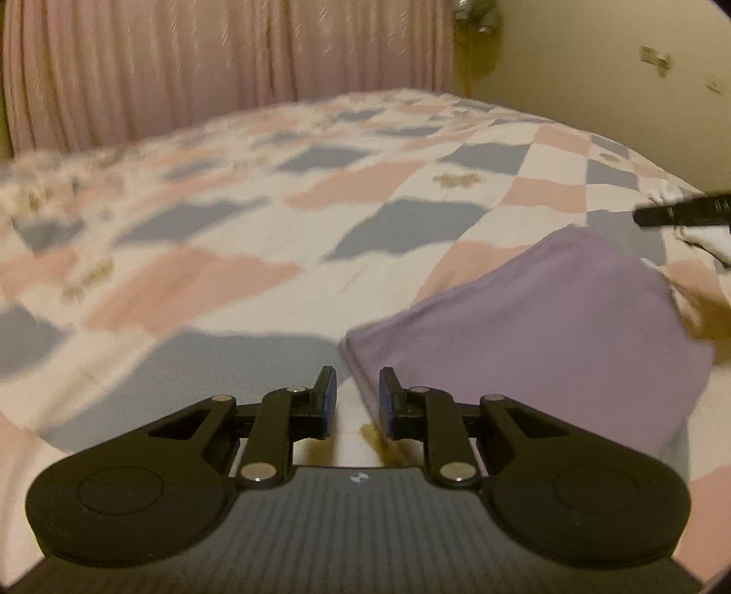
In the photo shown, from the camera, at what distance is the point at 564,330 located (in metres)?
0.194

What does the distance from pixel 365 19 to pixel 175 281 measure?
1961 mm

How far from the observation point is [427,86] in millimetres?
1890

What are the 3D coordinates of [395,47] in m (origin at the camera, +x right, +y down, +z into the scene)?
(0.230, -1.478, 1.661)

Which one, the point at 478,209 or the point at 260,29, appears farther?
the point at 260,29

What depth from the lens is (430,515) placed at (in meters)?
0.048

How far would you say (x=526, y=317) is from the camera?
0.667 ft

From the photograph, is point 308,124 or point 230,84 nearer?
point 308,124

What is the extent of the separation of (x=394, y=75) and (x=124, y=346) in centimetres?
211.6

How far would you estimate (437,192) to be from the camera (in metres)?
0.416

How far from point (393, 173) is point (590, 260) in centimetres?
30.9

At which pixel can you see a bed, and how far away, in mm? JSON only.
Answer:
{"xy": [256, 220], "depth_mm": 375}

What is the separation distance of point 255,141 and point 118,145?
3.952ft

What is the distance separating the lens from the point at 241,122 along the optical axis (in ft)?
3.083

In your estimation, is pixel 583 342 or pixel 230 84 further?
pixel 230 84

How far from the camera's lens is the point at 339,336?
21.6 cm

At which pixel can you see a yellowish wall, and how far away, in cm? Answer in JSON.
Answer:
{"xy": [594, 55], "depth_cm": 118.6}

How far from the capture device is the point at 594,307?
20.4cm

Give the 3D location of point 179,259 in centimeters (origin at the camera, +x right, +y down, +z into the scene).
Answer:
(-18.0, -3.2, 30.7)
